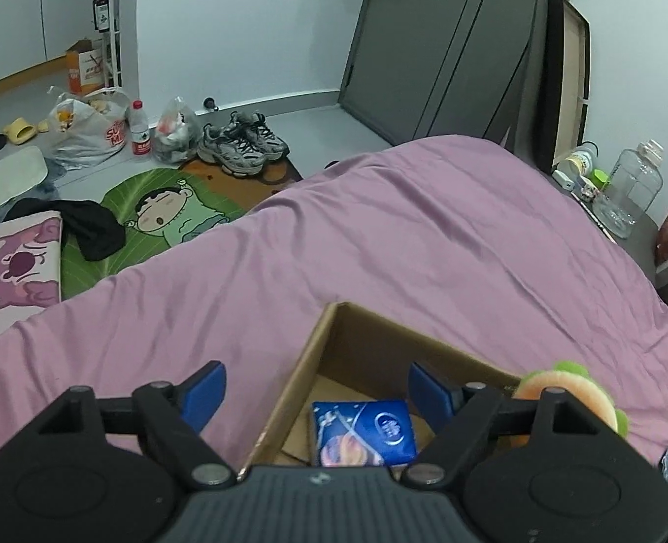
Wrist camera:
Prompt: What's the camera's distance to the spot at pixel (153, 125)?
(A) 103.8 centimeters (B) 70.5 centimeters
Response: (A) 103.8 centimeters

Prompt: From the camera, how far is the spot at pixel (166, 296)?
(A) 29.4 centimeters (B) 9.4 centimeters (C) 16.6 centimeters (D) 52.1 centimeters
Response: (A) 29.4 centimeters

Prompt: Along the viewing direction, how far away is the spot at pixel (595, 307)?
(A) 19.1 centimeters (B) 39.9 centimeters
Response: (B) 39.9 centimeters

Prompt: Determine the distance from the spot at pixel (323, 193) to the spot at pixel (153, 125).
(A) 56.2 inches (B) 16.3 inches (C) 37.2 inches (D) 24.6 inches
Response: (C) 37.2 inches

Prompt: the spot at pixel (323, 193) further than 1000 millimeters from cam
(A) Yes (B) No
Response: (B) No

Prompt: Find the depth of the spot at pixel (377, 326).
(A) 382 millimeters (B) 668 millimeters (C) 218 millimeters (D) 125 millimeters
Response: (C) 218 millimeters

